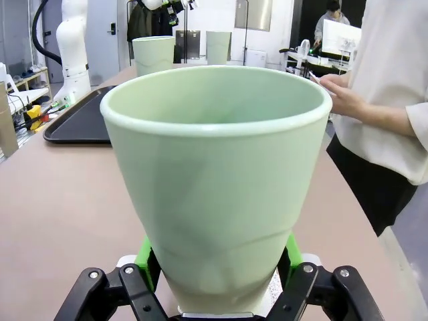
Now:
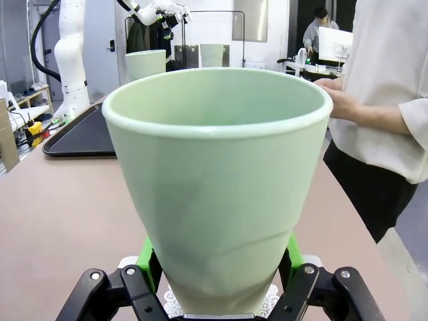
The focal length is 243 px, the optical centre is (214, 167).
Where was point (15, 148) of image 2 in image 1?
[13, 131]
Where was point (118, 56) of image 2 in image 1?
[118, 39]
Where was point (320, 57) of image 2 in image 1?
[323, 50]
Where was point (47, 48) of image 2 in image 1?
[47, 30]
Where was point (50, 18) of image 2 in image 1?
[52, 0]
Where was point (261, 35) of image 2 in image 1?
[263, 24]
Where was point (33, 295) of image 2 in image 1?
[37, 293]
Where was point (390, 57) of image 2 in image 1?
[400, 59]
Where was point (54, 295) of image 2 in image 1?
[59, 293]
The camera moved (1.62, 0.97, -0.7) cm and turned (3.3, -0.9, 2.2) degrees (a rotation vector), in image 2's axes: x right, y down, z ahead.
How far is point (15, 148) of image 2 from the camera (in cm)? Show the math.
Same point in image 1: (13, 131)
Lens distortion: too large to triangulate
Estimated depth ≈ 62.3 cm
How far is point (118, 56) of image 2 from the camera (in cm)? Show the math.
Same point in image 1: (118, 39)
Lens distortion: too large to triangulate
Estimated depth ≈ 362.0 cm
